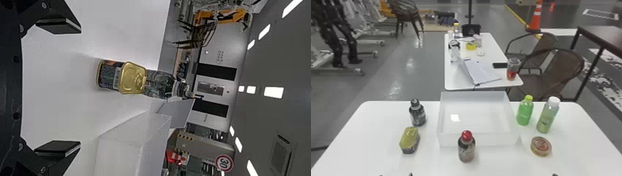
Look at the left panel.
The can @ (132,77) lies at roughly 0.29 meters from the camera.
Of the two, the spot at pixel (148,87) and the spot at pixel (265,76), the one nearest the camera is the spot at pixel (148,87).
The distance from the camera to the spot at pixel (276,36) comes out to 5.16 meters.
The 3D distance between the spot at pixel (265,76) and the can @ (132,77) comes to 6.37 meters.
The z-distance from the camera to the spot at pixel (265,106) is 4.87 meters.
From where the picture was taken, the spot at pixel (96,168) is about 0.32 meters away.
